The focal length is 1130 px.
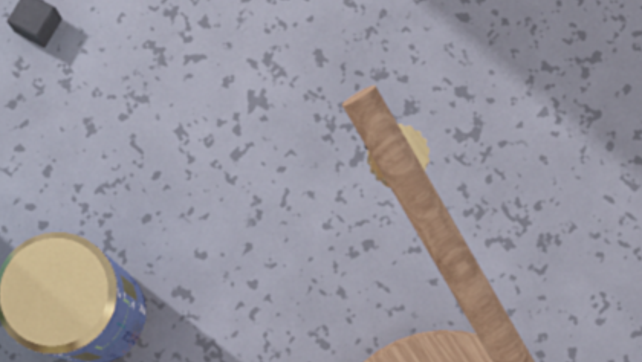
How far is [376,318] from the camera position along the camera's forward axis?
722 millimetres

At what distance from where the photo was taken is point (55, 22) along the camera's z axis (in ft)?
2.469

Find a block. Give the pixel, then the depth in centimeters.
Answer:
(34,19), 73.7 centimeters

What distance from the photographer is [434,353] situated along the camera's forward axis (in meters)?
0.704

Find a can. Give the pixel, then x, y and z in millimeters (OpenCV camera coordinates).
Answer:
(69, 300), at (-134, 64, 601)

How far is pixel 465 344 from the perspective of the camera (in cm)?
70.6

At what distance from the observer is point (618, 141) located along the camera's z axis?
0.749 metres
